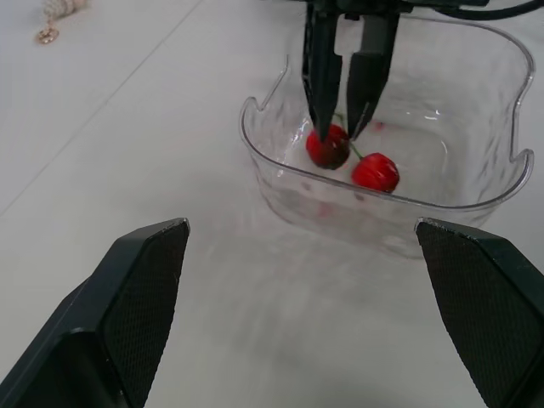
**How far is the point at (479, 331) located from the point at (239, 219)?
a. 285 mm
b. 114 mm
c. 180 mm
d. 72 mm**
c

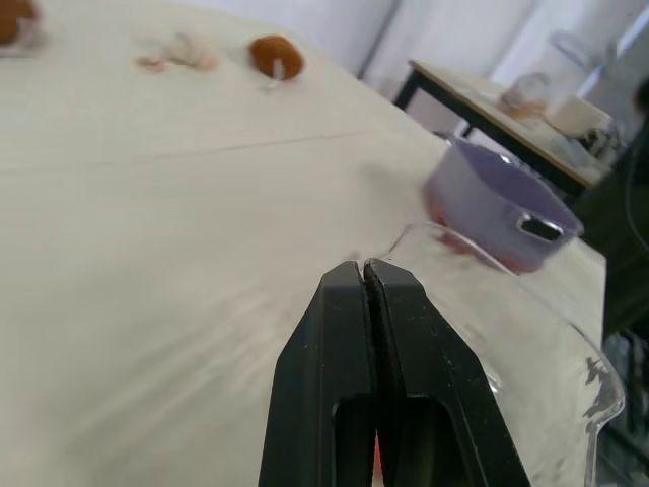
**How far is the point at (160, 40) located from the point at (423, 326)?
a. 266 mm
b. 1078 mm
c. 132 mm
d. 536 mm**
d

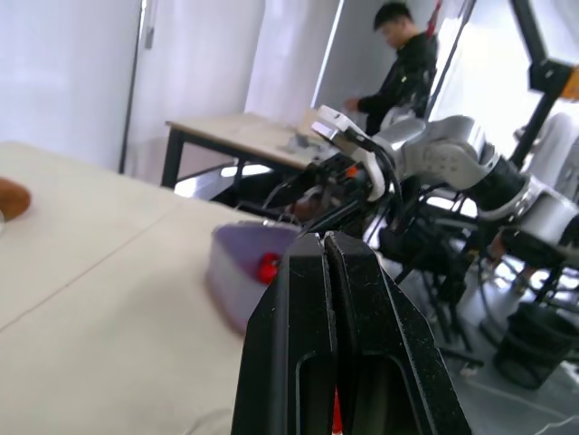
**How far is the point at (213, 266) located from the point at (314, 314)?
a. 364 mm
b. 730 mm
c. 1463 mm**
a

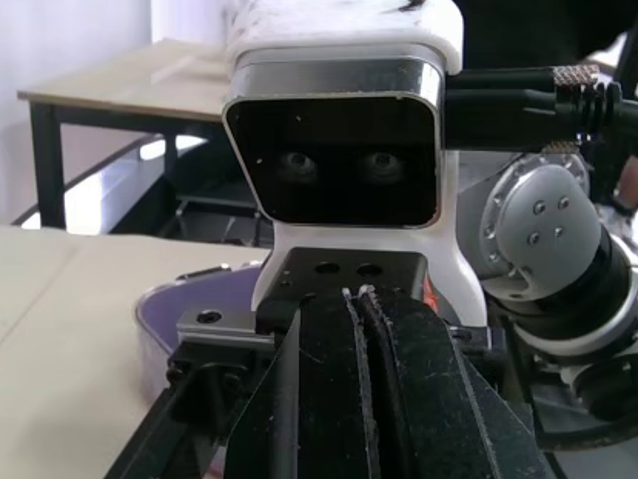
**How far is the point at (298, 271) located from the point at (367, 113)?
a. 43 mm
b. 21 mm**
a

